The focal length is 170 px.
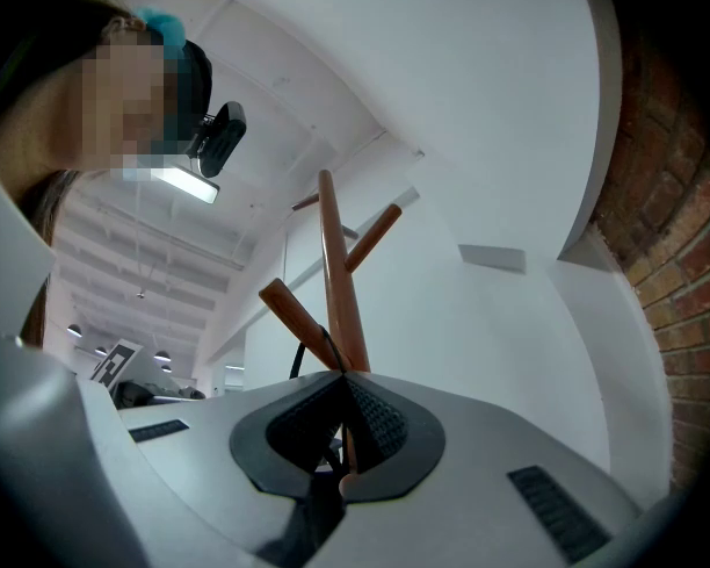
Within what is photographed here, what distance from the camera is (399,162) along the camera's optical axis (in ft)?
3.238

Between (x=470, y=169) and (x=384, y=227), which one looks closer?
(x=384, y=227)

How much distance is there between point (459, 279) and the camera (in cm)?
60.7

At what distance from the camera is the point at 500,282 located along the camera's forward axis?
19.88 inches

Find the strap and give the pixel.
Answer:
[298,357]

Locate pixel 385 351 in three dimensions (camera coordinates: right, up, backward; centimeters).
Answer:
(13.0, -28.5, -71.0)

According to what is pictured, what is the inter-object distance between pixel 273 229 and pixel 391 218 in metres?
2.325

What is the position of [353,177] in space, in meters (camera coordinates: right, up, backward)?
(-0.012, 0.859, -1.277)

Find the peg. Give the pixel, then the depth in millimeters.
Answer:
(291, 320), 117 millimeters

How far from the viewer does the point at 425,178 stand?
71.9 centimetres

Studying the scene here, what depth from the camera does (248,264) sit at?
2423 millimetres

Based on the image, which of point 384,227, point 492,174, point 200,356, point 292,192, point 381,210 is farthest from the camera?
point 200,356

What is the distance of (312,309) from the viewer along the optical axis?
113.1cm

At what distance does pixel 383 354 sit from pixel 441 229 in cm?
60.6

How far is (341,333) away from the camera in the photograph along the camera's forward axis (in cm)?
14.7

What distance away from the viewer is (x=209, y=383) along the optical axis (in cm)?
309.0

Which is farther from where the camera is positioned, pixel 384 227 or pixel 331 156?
pixel 331 156

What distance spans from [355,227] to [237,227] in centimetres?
195.8

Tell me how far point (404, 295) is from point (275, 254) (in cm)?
153.0
